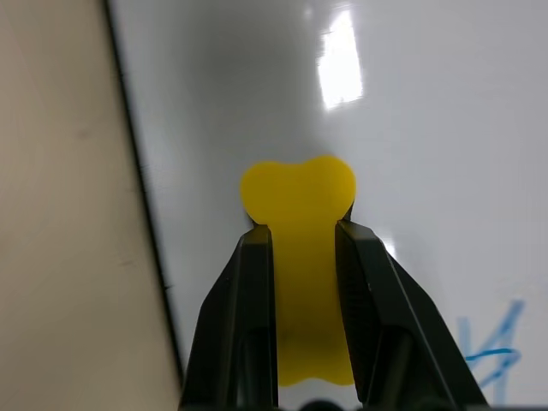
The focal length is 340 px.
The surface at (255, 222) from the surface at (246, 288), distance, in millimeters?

About 31 millimeters, straight-line.

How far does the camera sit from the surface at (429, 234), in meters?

0.129 meters or so.

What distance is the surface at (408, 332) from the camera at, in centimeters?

Looks like 6.0 centimeters.

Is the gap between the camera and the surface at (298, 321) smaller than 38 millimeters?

no

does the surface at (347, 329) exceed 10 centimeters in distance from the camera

no

